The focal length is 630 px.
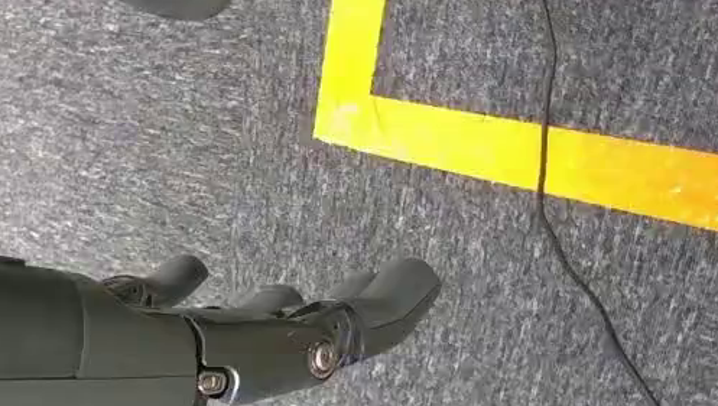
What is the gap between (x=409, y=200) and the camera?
515 millimetres

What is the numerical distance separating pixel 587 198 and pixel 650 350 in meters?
0.113

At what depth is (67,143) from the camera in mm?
665

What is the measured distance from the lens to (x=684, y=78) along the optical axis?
42.7 cm

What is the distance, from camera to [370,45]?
1.660 ft

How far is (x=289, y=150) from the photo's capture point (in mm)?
553

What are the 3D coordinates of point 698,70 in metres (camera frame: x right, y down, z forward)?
(0.207, -0.082, 0.423)

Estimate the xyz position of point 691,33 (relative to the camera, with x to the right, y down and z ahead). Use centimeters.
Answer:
(20.2, -10.4, 42.2)

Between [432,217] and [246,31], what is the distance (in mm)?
231

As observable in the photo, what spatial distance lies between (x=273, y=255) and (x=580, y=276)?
258 mm

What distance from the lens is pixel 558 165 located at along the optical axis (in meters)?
0.465

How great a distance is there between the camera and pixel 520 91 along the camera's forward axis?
1.535 feet

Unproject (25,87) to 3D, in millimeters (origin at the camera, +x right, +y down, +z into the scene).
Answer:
(-387, -135, 680)

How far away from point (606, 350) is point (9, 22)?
686mm

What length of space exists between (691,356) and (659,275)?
0.058m

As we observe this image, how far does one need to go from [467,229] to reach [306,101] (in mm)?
170

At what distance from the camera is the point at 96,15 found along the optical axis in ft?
2.025

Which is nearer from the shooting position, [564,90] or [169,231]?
[564,90]

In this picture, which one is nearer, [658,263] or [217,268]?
[658,263]

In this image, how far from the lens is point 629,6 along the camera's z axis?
0.432 m

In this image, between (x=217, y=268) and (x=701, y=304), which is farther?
(x=217, y=268)
